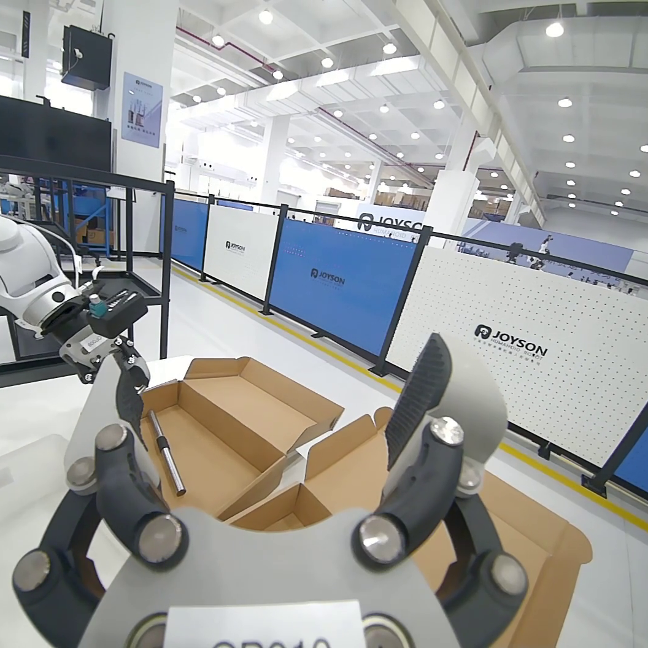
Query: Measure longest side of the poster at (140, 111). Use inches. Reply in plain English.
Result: The actual length of the poster at (140, 111) is close to 21.9 in.
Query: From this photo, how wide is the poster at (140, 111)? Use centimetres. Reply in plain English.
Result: The poster at (140, 111) is roughly 34.5 cm across.
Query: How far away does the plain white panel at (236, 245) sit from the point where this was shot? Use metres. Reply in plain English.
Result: The z-distance from the camera to the plain white panel at (236, 245) is 3.109 m.
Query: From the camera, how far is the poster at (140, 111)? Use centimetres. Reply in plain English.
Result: The camera is separated from the poster at (140, 111) by 252.8 cm.
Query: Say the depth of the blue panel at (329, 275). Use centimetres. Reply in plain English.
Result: From the lens, the blue panel at (329, 275) is about 234.5 cm away.
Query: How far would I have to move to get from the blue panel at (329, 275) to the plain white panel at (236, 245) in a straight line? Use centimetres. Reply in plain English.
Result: The direct distance between the blue panel at (329, 275) and the plain white panel at (236, 245) works out to 123.3 cm.
